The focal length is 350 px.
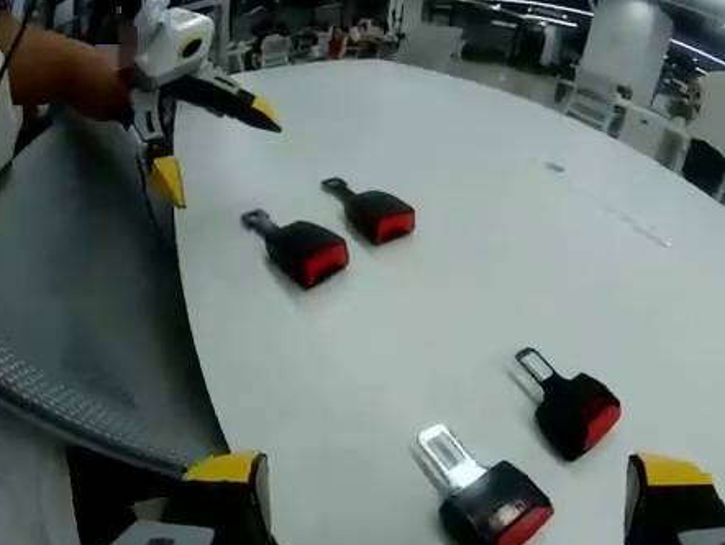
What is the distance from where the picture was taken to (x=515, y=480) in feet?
0.504

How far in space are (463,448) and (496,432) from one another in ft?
0.093

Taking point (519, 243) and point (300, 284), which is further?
point (519, 243)

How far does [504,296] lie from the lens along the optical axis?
13.01 inches

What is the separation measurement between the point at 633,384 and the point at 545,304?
125mm

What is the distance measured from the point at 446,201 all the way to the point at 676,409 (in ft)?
1.318

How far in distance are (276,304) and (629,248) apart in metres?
0.530

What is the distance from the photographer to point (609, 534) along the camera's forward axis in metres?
0.133

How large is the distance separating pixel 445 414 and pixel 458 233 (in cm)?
25.9

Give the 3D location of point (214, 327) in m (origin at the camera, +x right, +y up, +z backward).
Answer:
(-0.134, -0.044, -0.287)

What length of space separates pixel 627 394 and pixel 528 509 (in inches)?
6.67

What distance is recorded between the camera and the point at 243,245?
0.387 meters

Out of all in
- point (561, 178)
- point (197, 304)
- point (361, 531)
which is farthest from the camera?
point (561, 178)

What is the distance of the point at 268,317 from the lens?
299 mm

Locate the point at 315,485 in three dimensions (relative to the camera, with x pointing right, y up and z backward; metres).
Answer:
(-0.034, -0.126, -0.182)

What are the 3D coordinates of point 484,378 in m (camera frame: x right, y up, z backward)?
(0.093, -0.081, -0.247)

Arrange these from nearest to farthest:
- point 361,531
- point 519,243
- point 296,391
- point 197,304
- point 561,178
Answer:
1. point 361,531
2. point 296,391
3. point 197,304
4. point 519,243
5. point 561,178

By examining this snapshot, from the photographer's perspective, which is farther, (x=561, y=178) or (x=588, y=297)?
(x=561, y=178)

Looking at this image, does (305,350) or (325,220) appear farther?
(325,220)

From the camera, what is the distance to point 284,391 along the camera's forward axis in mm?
238

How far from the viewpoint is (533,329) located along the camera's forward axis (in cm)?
29.1

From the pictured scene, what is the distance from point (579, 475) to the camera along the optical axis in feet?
0.567

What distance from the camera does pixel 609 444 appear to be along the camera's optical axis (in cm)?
18.8
